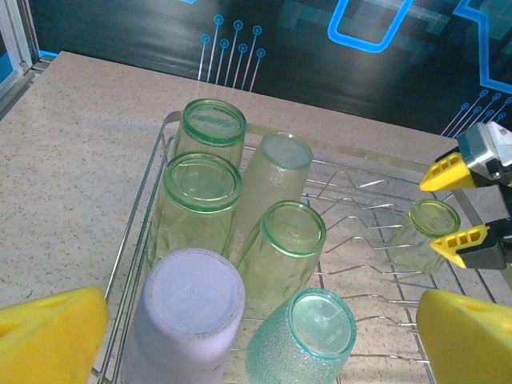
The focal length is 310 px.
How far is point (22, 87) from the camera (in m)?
0.506
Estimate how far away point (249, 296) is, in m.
0.321
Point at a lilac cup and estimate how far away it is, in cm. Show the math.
Pixel: (189, 308)
Edge pixels: (136, 307), (233, 338)
Size in the image = √((233 - 136)² + (338 - 307)²) = 102 px
Physical size ≈ 5.8 cm
Depth = focal length × physical size / size in the image = 310 × 5.8 / 102 = 17.6 cm
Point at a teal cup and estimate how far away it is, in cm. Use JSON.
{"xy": [312, 331], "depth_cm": 21.6}
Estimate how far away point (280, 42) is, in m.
0.600
